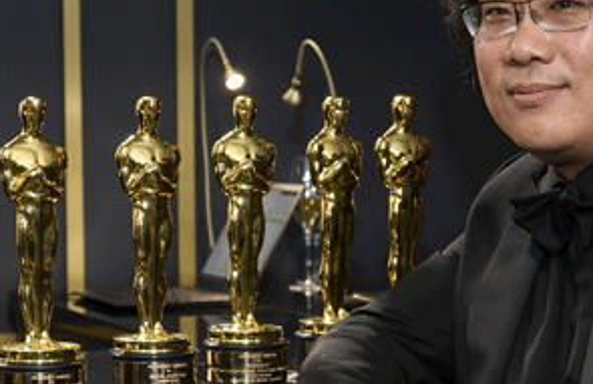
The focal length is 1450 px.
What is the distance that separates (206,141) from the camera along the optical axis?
4853mm

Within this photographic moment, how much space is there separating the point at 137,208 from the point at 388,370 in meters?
0.39

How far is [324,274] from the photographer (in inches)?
85.4

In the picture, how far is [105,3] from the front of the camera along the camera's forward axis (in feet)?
15.4

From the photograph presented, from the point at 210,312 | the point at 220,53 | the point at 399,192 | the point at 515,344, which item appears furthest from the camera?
the point at 220,53

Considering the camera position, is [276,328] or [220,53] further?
[220,53]

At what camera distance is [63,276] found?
15.3ft

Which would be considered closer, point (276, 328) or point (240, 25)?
point (276, 328)

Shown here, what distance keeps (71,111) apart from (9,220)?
400 millimetres

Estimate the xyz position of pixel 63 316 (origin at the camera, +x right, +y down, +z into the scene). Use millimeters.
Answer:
(-663, 354, 4088)

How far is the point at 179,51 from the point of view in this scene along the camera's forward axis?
475 cm

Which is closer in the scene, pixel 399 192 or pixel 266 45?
pixel 399 192

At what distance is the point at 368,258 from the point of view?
5.03 m

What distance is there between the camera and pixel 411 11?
5.05 m

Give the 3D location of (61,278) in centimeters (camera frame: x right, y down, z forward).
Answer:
(-76, 28, 466)

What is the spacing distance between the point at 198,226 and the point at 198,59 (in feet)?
1.82

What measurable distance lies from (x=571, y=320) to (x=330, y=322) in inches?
23.9

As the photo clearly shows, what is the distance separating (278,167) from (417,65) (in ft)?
2.10

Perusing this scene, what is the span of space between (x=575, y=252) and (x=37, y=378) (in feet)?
2.16

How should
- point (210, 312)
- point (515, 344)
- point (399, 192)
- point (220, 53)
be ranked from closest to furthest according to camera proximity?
point (515, 344), point (399, 192), point (210, 312), point (220, 53)

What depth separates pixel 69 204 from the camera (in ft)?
15.3

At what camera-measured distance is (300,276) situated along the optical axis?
452 cm

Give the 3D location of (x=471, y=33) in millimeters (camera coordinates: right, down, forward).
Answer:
(214, -195, 1784)
